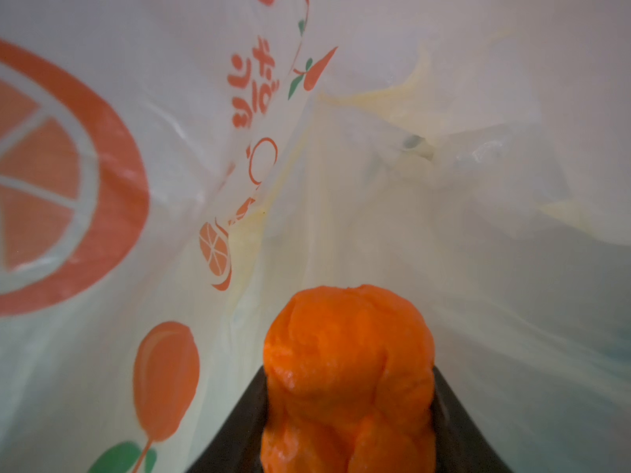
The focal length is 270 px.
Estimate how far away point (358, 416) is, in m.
0.07
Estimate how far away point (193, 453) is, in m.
0.06
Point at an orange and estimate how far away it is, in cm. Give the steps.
Pixel: (348, 360)
Endpoints: (267, 378), (434, 378)
Size in pixels = 434 - 267 = 167 px
Real size ≈ 4.6 cm
Depth = focal length * real size / size in pixels = 270 * 4.6 / 167 = 7.4 cm
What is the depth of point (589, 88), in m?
0.23
